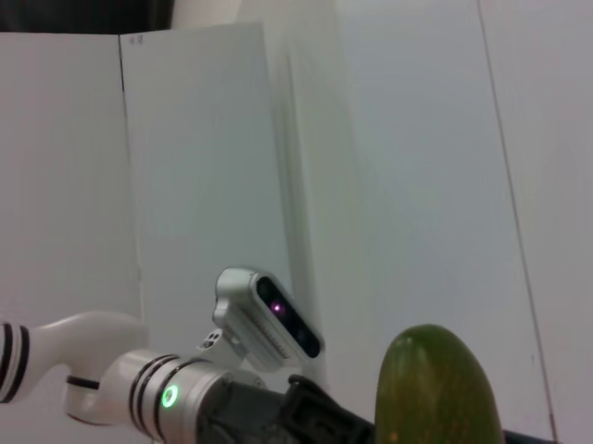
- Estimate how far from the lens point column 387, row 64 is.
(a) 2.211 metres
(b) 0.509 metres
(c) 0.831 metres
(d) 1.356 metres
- (c) 0.831 metres
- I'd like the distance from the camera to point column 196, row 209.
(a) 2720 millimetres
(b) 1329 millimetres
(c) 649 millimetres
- (b) 1329 millimetres
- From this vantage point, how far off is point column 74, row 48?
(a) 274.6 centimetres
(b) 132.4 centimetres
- (b) 132.4 centimetres
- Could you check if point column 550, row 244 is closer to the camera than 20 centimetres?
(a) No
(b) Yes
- (a) No
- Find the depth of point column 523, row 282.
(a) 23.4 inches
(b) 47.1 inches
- (a) 23.4 inches
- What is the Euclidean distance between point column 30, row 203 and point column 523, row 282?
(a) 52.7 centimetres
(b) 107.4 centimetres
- (b) 107.4 centimetres
